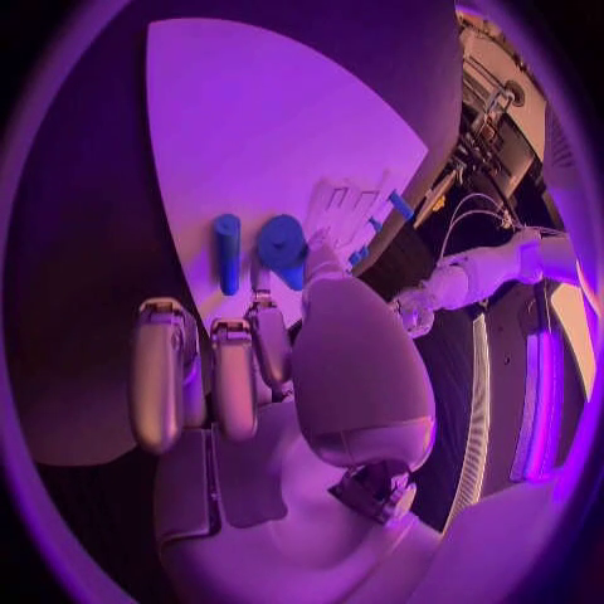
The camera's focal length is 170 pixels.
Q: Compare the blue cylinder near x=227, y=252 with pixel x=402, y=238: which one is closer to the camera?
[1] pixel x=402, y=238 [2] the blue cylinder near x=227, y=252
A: 2
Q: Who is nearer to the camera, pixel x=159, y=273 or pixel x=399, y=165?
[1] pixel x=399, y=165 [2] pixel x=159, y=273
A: 2
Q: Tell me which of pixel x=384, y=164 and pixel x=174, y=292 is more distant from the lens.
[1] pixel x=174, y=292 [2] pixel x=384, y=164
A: 2
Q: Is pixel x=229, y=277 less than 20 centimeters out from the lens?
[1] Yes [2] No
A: 1
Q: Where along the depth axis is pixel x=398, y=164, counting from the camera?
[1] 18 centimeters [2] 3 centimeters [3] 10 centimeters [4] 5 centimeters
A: 1
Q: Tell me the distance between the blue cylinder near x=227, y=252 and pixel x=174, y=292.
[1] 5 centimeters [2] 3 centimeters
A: 1
